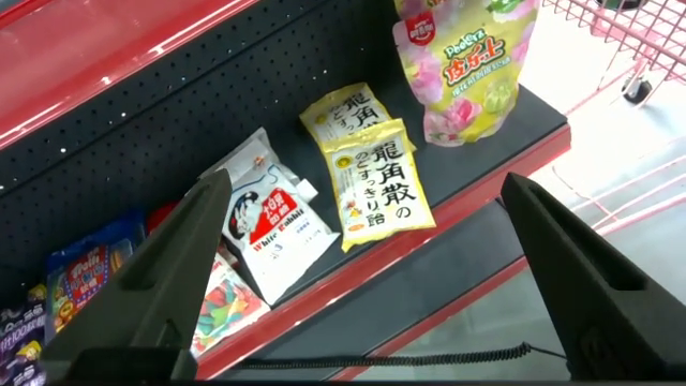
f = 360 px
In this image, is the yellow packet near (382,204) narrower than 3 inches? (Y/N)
N
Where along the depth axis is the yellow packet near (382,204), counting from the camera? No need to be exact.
Estimated at 19 inches.
